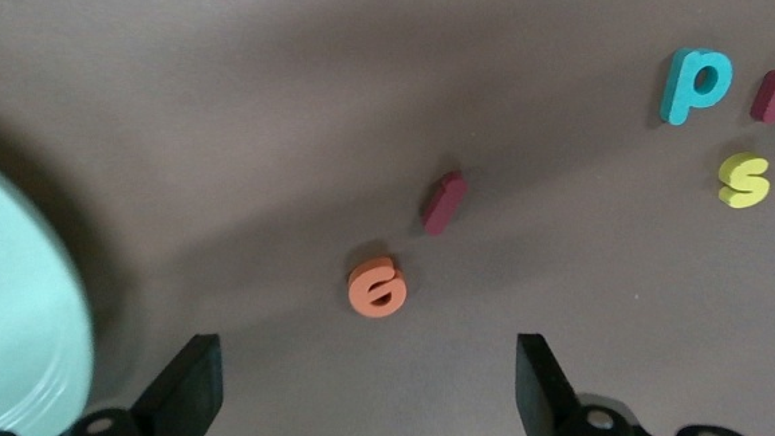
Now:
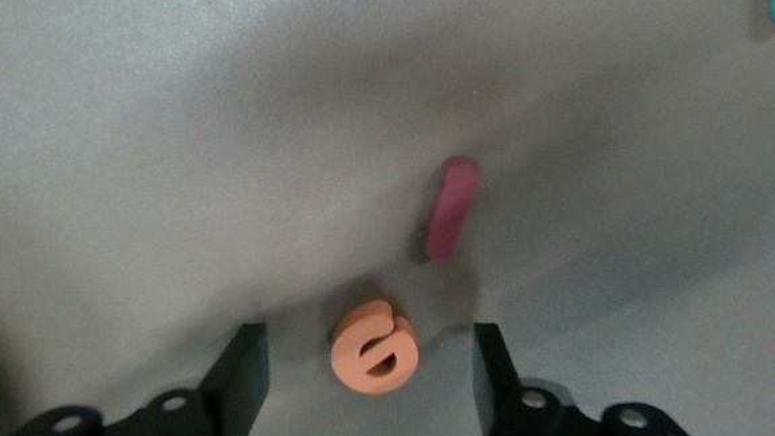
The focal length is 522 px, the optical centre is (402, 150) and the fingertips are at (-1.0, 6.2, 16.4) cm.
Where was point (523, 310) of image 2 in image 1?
[477, 275]
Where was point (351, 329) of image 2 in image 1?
[364, 274]
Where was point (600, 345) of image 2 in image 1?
[520, 303]
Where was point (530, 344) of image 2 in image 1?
[476, 296]
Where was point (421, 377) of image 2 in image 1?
[404, 309]
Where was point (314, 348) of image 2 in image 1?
[336, 283]
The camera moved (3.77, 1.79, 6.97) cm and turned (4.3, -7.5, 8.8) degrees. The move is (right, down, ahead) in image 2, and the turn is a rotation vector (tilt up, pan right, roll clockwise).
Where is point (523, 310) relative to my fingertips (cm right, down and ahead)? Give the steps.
In image 1: (477, 275)
Lens distortion: small
Corrected for the turn = (477, 275) rotated by (-4.3, 7.5, -8.8) degrees = (573, 303)
Shift in x = 573 - 523 = 50 px
Pixels from centre = 573 - 402 = 171 px
Depth = (focal length * move right - pixels from centre * move ahead) / shift = (522 * 3.77 - 171 * 6.97) / 50 = (1967.94 - 1191.87) / 50 = 776.07 / 50 = 15.5 cm
Right of the camera = (x - centre x) * depth / focal length = (523 - 402) * 15.5 / 522 = 3.6 cm
Down from the camera = (y - centre y) * depth / focal length = (310 - 150) * 15.5 / 522 = 4.8 cm
From the fingertips = (right, down, depth) - fingertips = (3.6, 4.8, 15.5) - (-1.0, 6.2, 16.4) = (4.6, -1.4, -0.9) cm
Would closing now pinch that exact spot? maybe
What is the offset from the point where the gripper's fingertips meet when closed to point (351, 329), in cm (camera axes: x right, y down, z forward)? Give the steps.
In image 1: (364, 274)
Lens distortion: small
Corrected for the turn = (364, 274) rotated by (-4.3, 7.5, -8.8) degrees = (455, 316)
Shift in x = 455 - 351 = 104 px
Pixels from centre = 455 - 402 = 53 px
Depth = (focal length * move right - pixels from centre * move ahead) / shift = (522 * 3.77 - 53 * 6.97) / 104 = (1967.94 - 369.41) / 104 = 1598.53 / 104 = 15.4 cm
Right of the camera = (x - centre x) * depth / focal length = (351 - 402) * 15.4 / 522 = -1.5 cm
Down from the camera = (y - centre y) * depth / focal length = (329 - 150) * 15.4 / 522 = 5.3 cm
From the fingertips = (right, down, depth) - fingertips = (-1.5, 5.3, 15.4) - (-1.0, 6.2, 16.4) = (-0.5, -0.9, -1.0) cm
Would closing now pinch that exact spot? maybe
